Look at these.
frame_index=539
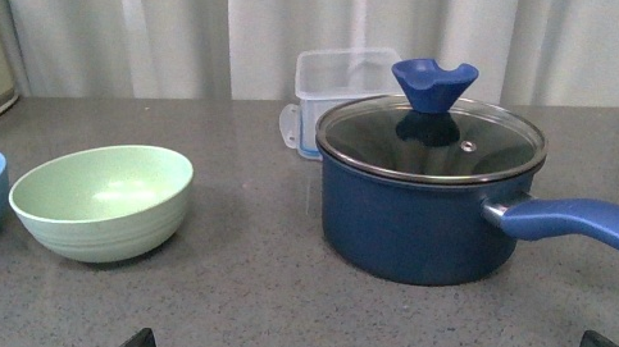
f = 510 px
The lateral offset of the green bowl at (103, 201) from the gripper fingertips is 189 millimeters to the left.
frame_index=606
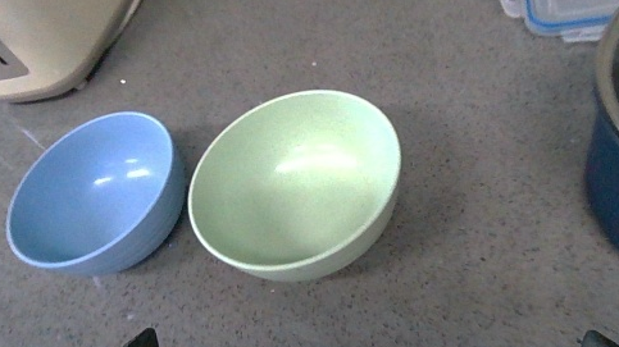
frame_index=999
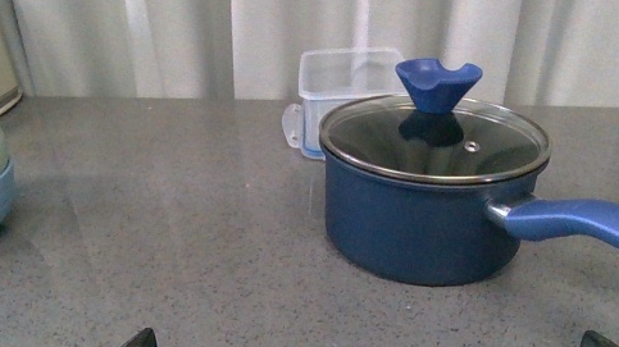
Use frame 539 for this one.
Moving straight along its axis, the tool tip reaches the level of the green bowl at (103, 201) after 309 millimeters.
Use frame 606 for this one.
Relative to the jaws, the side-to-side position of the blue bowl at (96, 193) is 182 millimeters to the left.
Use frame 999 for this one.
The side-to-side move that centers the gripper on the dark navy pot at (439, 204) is 68 millimeters to the right.
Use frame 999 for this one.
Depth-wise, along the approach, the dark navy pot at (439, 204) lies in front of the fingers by 208 millimeters.
